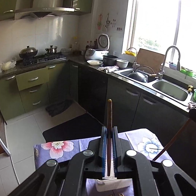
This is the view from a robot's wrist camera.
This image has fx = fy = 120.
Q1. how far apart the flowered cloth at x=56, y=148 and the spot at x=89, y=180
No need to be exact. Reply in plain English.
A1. My estimate is 0.22 meters.

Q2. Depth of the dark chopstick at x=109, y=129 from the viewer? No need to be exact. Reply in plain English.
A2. Approximately 0.12 meters.

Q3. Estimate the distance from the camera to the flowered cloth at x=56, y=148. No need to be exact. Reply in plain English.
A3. I'd estimate 0.48 meters.

